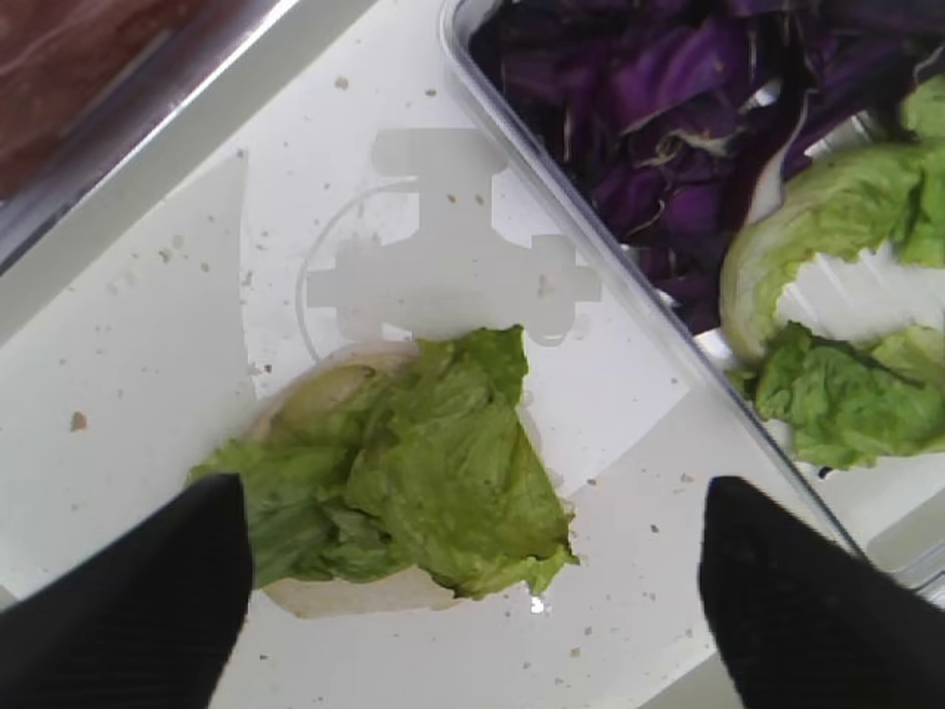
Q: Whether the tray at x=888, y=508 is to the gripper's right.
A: Yes
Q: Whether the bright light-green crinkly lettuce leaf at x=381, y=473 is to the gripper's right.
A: No
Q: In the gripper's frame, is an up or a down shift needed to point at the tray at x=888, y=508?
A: Down
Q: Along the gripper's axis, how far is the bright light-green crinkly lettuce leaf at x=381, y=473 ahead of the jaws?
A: ~6.7 cm
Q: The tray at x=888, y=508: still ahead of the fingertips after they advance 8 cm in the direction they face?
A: Yes
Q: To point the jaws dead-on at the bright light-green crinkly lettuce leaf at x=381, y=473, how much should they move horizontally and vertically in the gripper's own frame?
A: 2.5 cm left; 3.1 cm down
